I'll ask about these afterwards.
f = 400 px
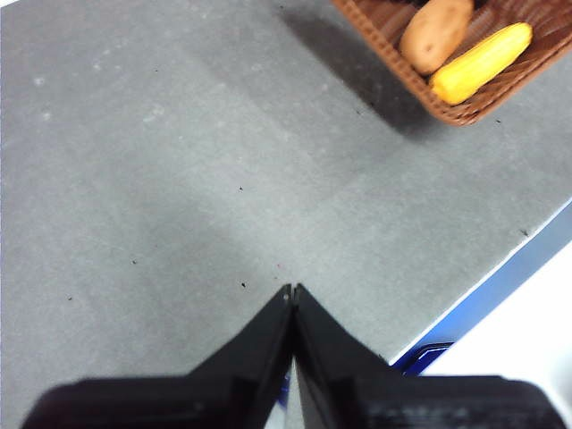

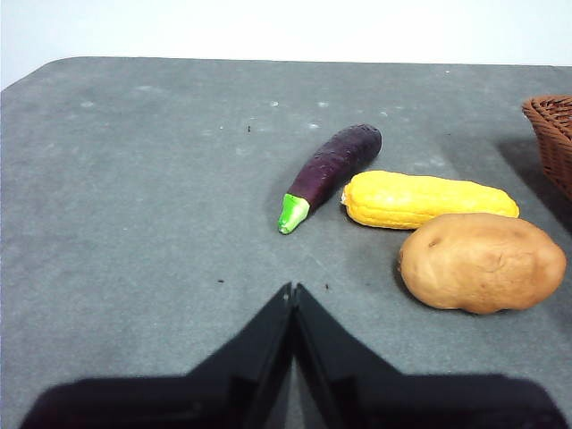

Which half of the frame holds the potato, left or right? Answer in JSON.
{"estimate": "right"}
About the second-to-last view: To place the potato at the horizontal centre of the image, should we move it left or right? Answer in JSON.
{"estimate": "left"}
